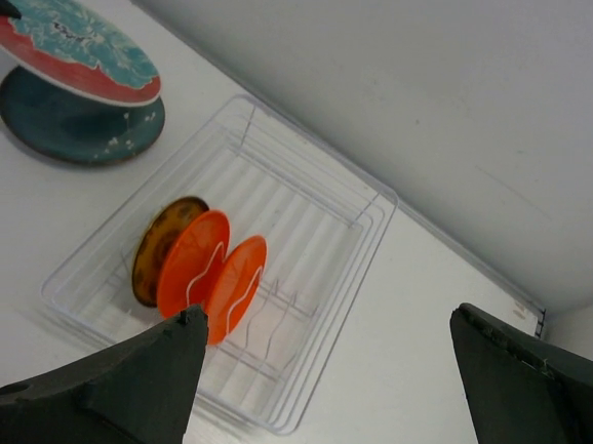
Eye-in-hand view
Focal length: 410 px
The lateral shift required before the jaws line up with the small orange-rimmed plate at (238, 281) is 11 cm to the left.
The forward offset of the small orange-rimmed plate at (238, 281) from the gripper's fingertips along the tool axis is 23 cm.
